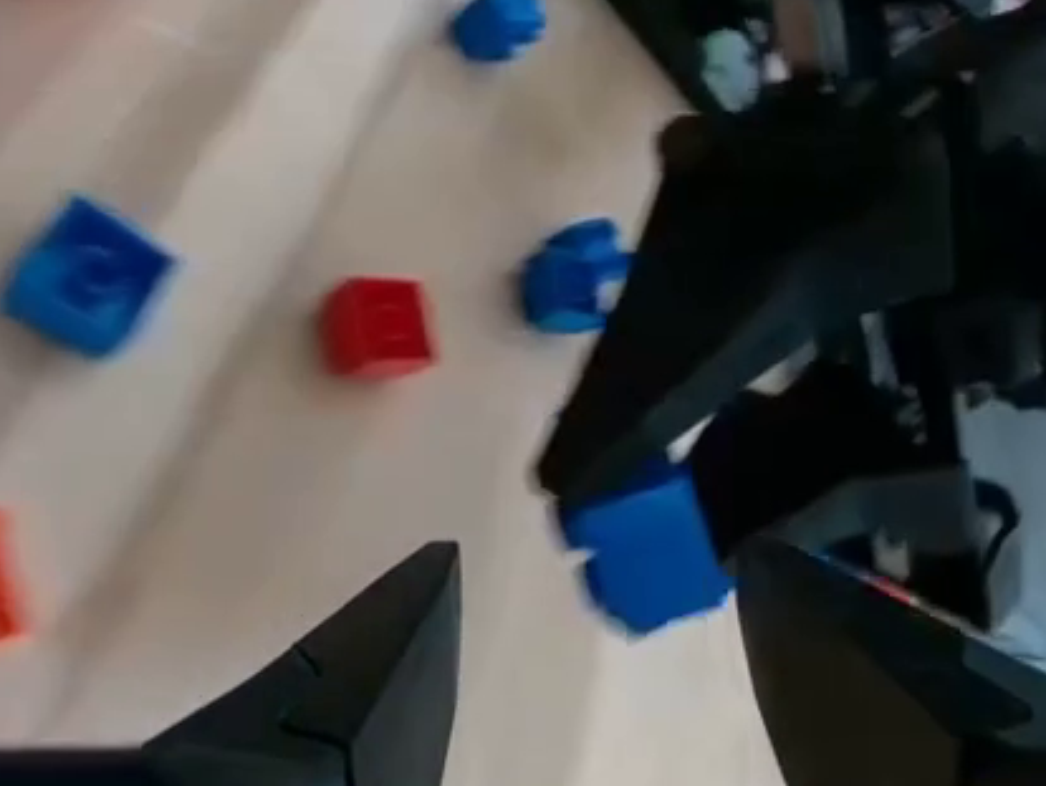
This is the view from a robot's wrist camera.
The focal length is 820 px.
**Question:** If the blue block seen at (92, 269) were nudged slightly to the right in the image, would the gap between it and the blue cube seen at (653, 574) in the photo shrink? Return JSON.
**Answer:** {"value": "yes"}

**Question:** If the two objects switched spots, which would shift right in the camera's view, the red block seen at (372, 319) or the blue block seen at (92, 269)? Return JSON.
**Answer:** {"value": "the blue block"}

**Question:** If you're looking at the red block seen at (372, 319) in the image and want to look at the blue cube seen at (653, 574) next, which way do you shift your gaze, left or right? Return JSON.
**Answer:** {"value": "right"}

